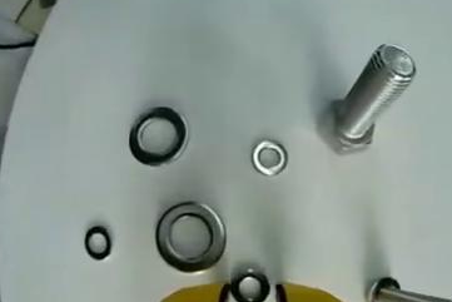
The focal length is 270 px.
Prompt: For my lab report, what is the width of the small washer @ (268, 145)? I need it in metres.
Response: 0.019

Prompt: Could you estimate how far the small washer @ (268, 145) is from the camera? I need it in metres.
Response: 0.143

